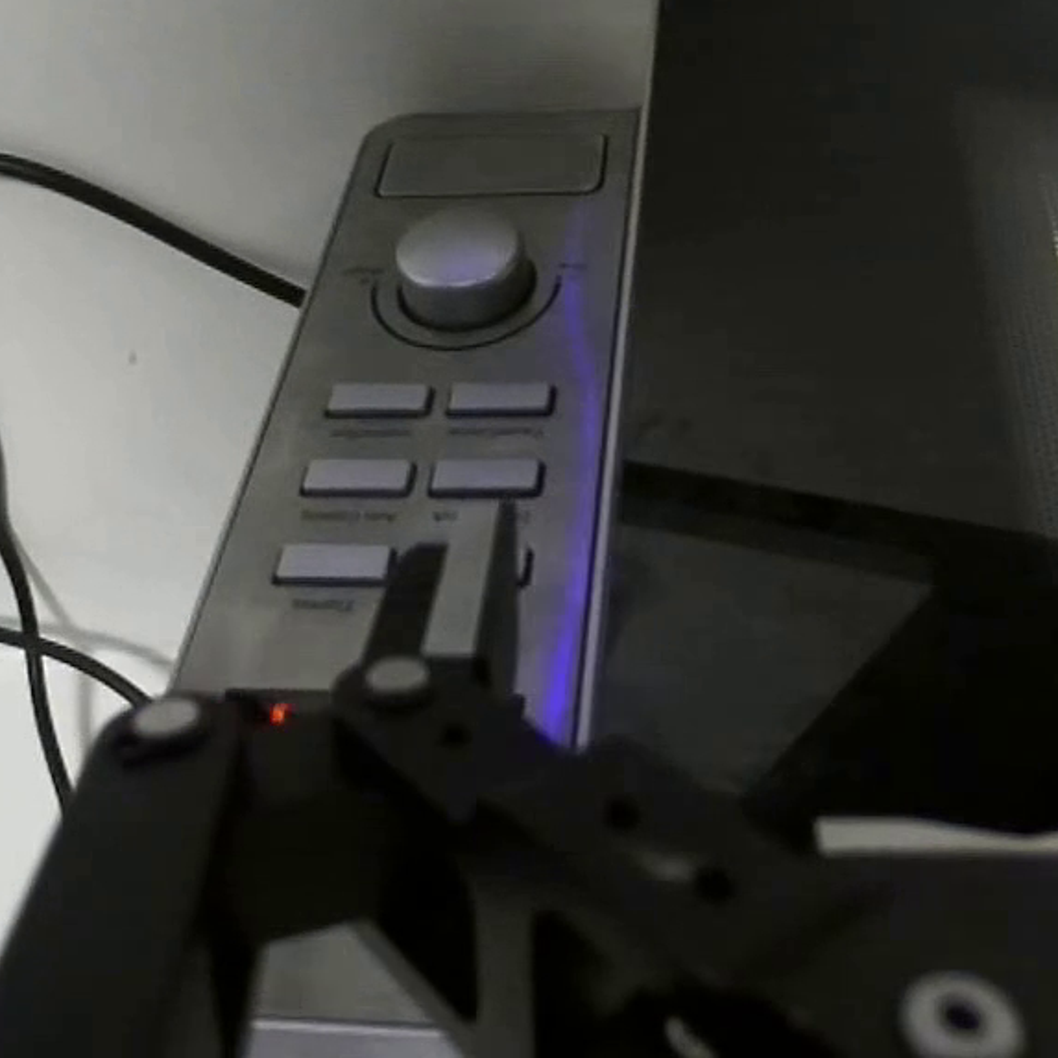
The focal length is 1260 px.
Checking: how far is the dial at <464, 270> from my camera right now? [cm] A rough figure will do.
29 centimetres

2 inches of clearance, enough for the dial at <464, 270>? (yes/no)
yes

